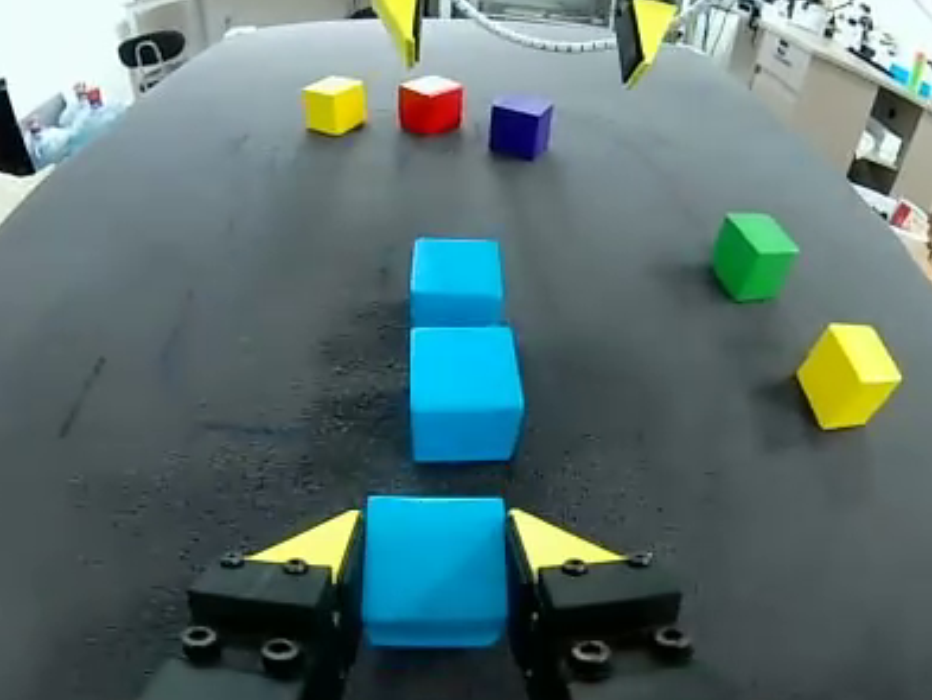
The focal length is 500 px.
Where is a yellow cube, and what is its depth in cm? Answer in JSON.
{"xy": [333, 103], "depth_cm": 29.6}
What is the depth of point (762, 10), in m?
1.419
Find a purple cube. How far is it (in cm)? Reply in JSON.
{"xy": [522, 117], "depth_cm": 27.3}
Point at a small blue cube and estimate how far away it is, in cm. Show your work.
Pixel: (454, 271)
Edges: (411, 282), (501, 282)
Size in the image = 501 - 411 = 90 px
Physical size ~ 3.0 cm
Depth = focal length * physical size / size in the image = 500 * 3.0 / 90 = 16.7 cm
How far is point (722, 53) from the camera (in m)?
1.799
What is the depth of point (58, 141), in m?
1.387
